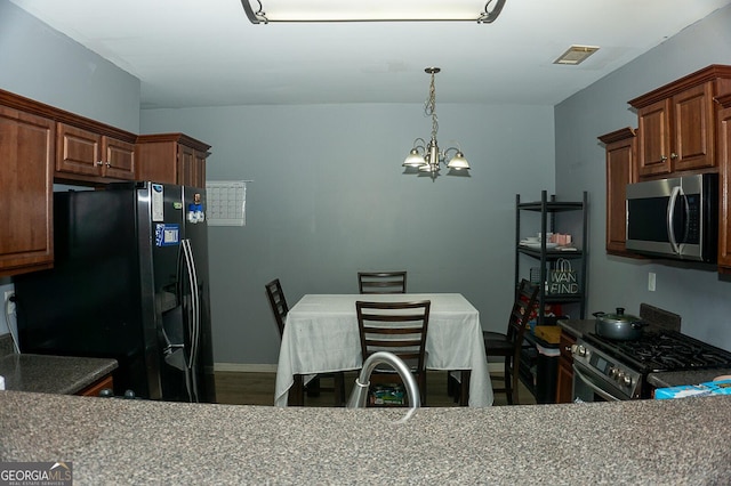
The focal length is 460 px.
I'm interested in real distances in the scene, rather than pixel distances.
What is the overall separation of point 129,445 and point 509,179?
4.30m

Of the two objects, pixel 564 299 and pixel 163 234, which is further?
pixel 564 299

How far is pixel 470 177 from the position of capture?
4.52 metres

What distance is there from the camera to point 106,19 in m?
2.50

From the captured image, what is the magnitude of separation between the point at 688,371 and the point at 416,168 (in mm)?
2935

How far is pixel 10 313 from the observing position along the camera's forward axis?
7.79 ft

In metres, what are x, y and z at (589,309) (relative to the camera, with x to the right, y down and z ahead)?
(1.87, 0.56, 3.82)

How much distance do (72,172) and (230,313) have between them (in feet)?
8.00

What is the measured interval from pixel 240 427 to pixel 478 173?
4078 millimetres

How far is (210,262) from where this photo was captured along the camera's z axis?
460cm

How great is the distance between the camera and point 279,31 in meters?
2.68

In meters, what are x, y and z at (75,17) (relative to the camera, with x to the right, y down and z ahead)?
(-1.56, -1.21, 2.47)

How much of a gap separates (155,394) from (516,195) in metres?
3.54

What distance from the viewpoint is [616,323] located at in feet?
7.95

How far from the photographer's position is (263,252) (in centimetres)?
455

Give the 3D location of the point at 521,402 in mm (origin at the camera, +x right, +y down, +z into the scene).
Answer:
(1250, 1277, 3678)

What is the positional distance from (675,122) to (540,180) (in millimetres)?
2329

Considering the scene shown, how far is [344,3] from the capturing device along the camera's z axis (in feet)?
7.27

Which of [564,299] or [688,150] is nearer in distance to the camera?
[688,150]

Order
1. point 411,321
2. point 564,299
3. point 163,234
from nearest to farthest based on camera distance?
point 163,234 < point 411,321 < point 564,299

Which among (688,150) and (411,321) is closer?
(688,150)

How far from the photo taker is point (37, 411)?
2.72ft

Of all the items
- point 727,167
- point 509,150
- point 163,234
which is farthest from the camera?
point 509,150
